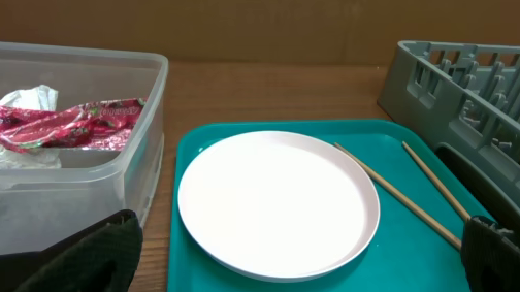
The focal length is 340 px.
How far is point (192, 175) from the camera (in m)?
0.32
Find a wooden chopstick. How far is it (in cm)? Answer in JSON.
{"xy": [395, 192], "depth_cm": 36.1}
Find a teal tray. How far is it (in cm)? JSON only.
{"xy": [409, 262], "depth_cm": 29.2}
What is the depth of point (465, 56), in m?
0.57
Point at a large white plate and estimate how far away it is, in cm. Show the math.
Position in the image: (280, 205)
Opposite edges: (179, 206), (379, 206)
Size in the image = 379 - 179 = 200 px
True size ≈ 18.4 cm
Depth = focal length * true size / size in the image = 340 * 18.4 / 200 = 31.3 cm
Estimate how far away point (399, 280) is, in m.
0.28
